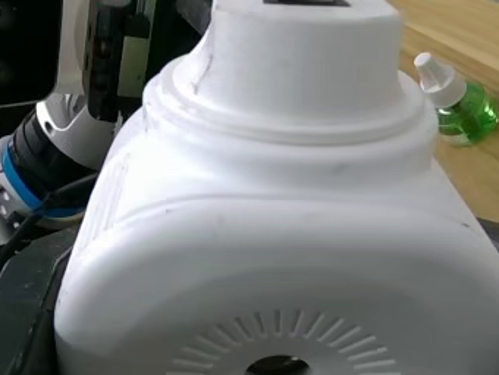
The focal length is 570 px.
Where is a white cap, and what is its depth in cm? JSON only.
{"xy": [442, 84], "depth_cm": 40.3}
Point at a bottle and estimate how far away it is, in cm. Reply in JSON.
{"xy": [468, 116], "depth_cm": 41.4}
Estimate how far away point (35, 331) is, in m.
0.066
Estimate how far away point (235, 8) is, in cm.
6.4
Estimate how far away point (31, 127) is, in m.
0.313
